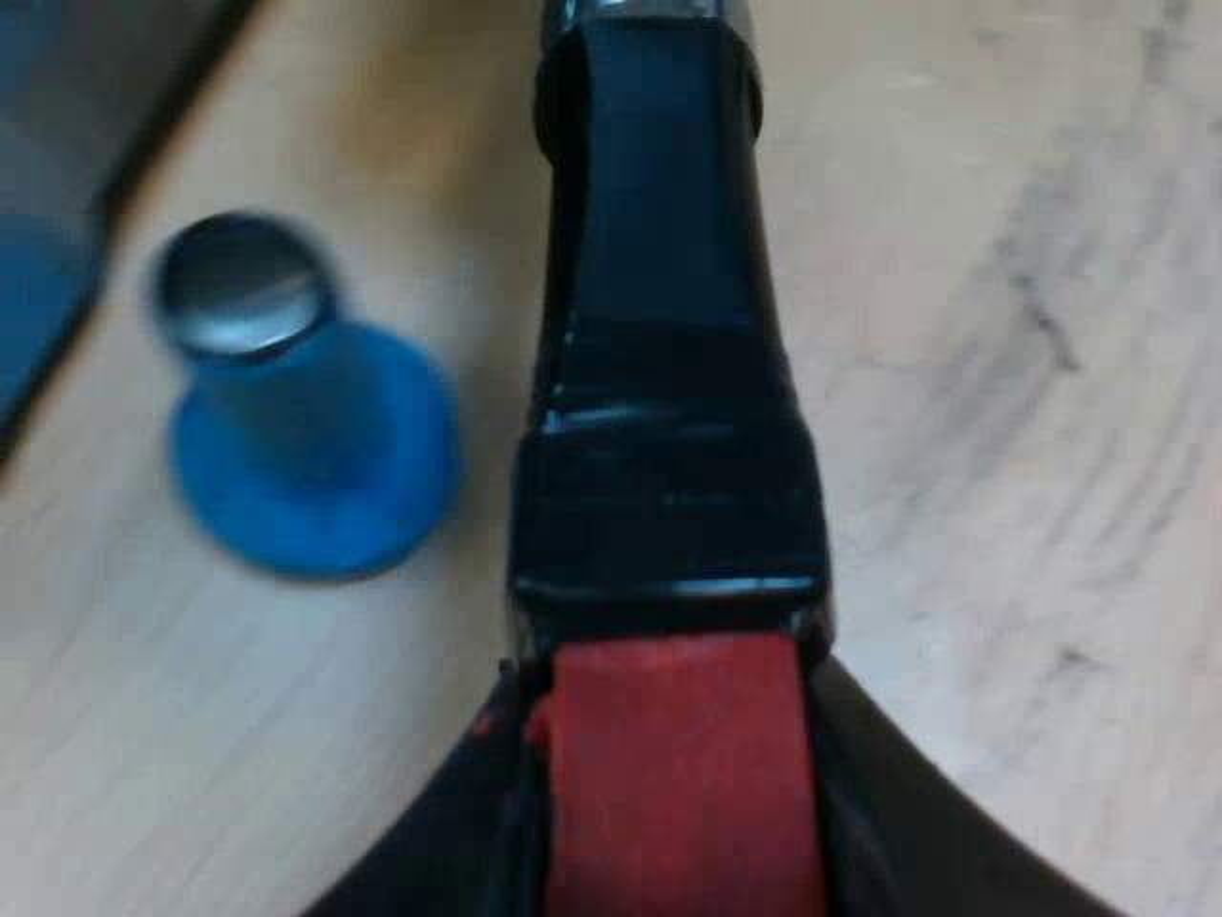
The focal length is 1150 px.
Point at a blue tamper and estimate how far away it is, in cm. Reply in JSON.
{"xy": [316, 449], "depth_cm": 18.2}
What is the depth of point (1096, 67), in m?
0.266
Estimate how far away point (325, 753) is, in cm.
20.3
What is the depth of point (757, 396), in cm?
9.9
